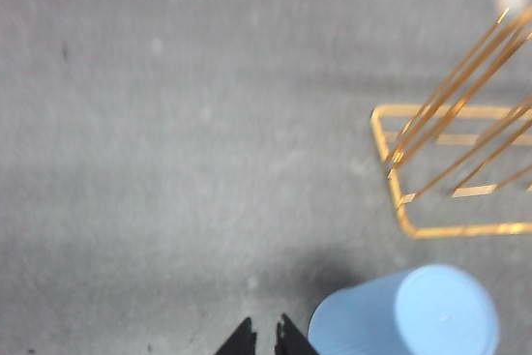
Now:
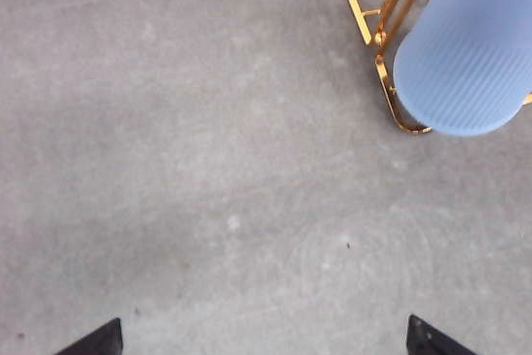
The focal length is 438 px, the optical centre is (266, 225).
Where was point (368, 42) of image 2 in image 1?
[384, 158]
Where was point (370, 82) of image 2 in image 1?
[383, 189]
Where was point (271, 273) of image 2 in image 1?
hidden
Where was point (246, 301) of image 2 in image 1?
out of view
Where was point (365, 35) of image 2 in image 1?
[382, 153]
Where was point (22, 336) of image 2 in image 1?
[33, 352]
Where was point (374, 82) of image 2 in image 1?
[386, 190]
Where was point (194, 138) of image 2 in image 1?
[230, 204]
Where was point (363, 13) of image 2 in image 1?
[381, 136]
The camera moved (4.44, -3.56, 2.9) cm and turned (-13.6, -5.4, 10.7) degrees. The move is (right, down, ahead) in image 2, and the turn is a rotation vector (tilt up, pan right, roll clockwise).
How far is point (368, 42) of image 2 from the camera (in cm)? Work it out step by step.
Same point in image 1: (384, 158)
Lens distortion: small
Corrected for the turn = (384, 158) rotated by (13.6, 5.4, -10.7) degrees = (414, 14)
Disparity in x = 414 - 368 = 46 px
Pixels from centre = 414 - 266 = 148 px
Depth = (focal length · move right - pixels from centre · move ahead) / disparity = (438 · 4.44 - 148 · 2.9) / 46 = (1944.72 - 429.2) / 46 = 1515.52 / 46 = 32.9 cm
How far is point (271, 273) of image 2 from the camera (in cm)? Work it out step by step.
Same point in image 1: hidden, so can't triangulate
Depth ≈ 29.9 cm
